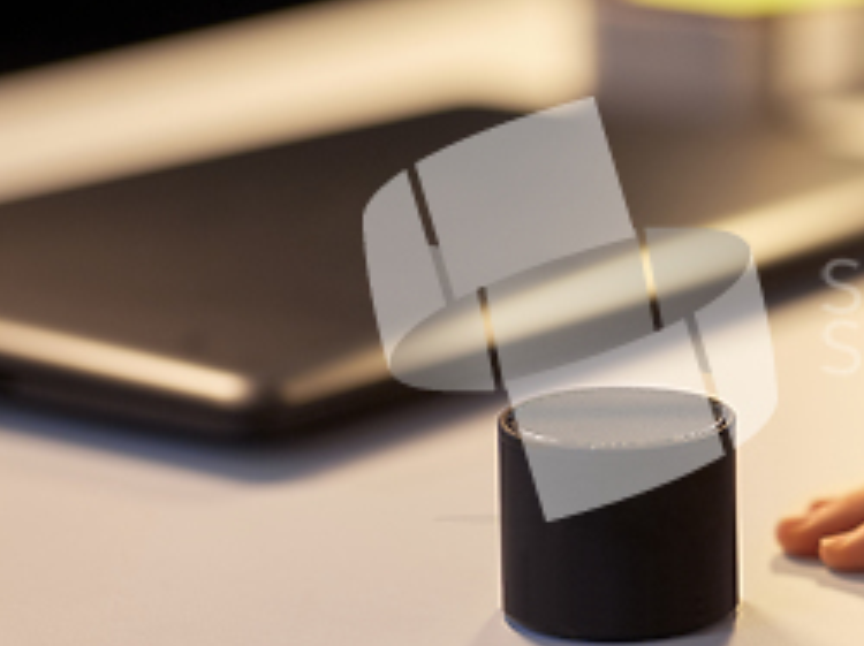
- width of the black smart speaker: 5.6 centimetres.
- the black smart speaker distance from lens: 66.0 centimetres.
